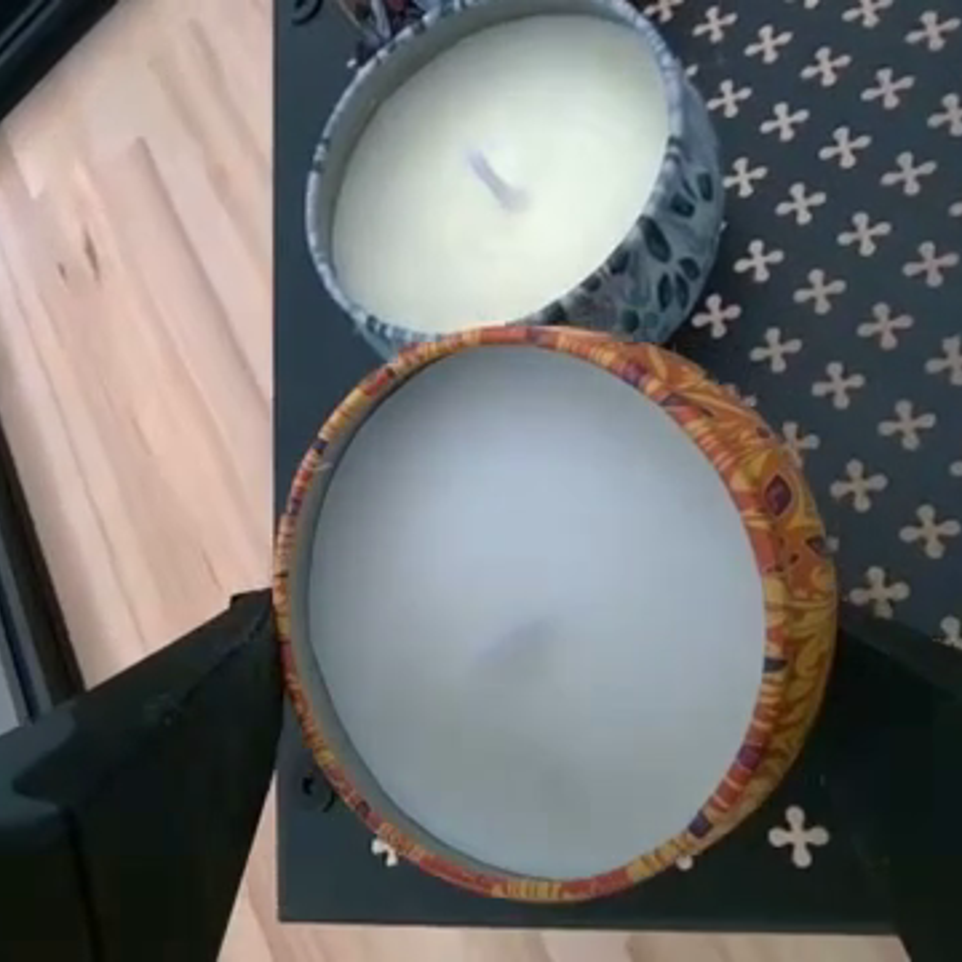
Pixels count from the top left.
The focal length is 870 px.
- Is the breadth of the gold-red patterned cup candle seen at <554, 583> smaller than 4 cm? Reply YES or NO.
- NO
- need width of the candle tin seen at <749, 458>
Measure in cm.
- 6.0 cm
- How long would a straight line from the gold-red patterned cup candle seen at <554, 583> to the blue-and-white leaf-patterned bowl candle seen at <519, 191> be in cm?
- 6.1 cm
